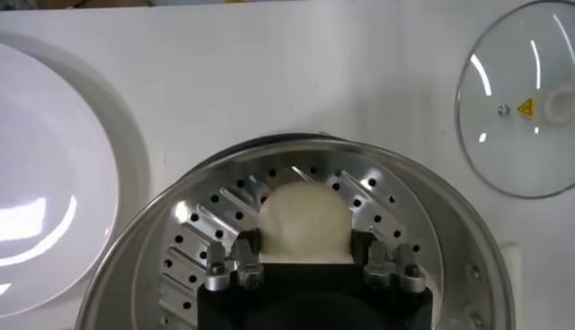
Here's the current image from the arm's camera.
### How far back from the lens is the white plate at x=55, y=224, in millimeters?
361 millimeters

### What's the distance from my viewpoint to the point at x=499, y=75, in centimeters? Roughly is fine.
43 centimeters

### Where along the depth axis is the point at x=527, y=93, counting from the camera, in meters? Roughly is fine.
0.43 meters

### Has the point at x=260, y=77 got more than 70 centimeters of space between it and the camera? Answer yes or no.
No

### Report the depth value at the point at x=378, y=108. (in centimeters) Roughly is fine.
41 centimeters

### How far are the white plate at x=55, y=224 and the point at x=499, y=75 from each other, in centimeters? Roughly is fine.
63 centimeters

